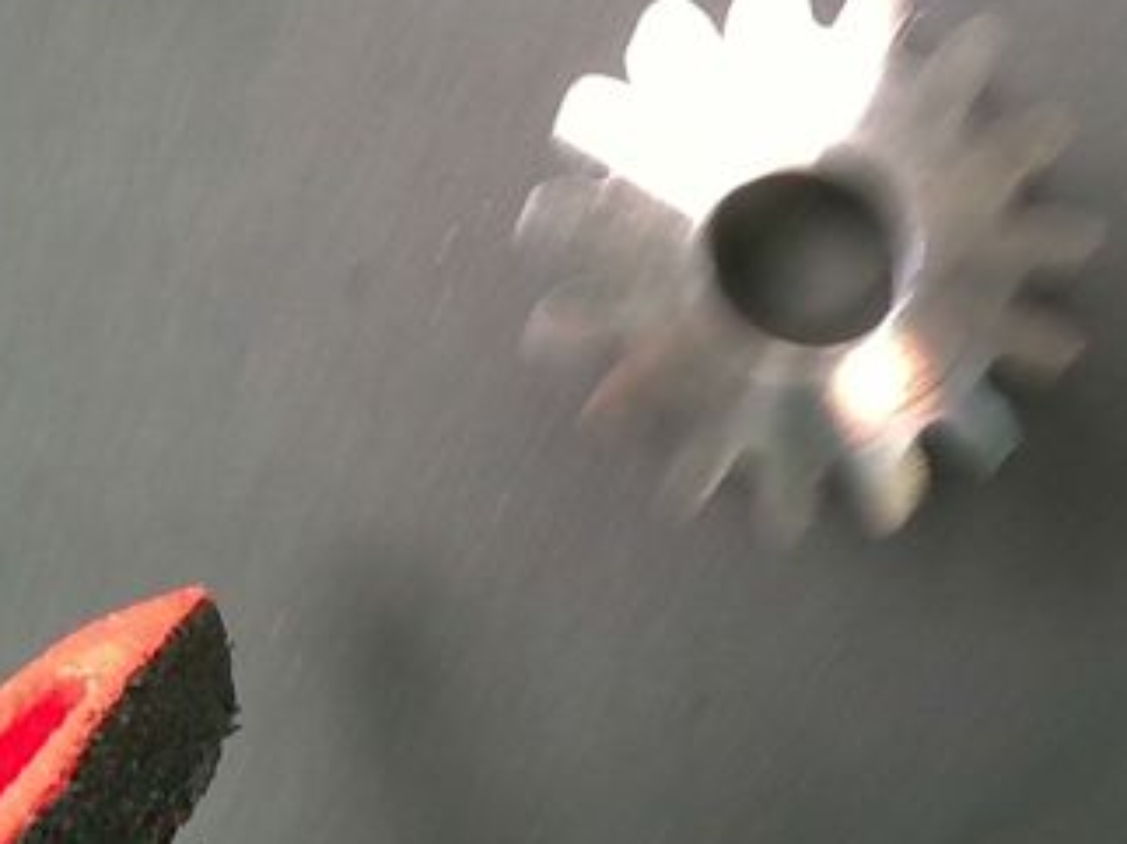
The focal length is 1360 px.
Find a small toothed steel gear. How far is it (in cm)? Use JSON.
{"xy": [743, 131], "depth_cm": 10.8}
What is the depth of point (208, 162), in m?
0.12
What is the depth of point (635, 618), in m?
0.13
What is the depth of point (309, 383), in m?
0.12
